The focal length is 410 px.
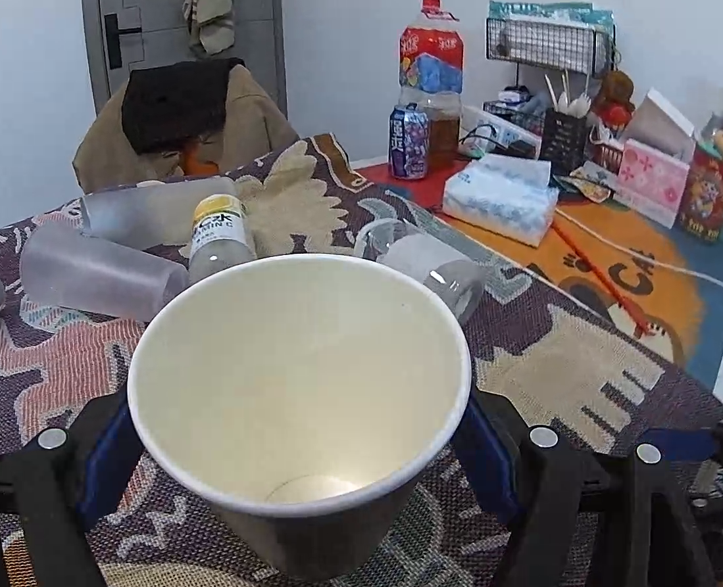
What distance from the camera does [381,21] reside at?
1128 millimetres

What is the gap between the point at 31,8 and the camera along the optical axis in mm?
843

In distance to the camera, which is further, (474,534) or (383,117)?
(383,117)

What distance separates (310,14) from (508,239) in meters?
1.45

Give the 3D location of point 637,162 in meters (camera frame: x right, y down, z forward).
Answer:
(0.495, -0.205, 0.560)

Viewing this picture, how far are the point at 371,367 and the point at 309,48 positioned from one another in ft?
5.68

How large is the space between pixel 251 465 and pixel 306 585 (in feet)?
0.33

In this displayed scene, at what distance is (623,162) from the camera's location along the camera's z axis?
582mm

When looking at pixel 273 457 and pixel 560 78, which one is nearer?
pixel 273 457

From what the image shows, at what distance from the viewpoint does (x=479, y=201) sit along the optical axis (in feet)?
1.58

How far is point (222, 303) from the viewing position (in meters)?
0.11

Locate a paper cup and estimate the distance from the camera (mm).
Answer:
(297, 408), 138 mm

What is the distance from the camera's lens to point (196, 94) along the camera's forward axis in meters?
0.84

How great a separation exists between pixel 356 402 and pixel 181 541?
146 mm

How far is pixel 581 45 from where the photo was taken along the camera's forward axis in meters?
0.57

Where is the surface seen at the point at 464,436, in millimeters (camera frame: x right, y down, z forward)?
(28, 38, 100)

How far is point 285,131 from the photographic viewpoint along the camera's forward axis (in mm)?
895

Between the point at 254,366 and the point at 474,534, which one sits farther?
the point at 474,534
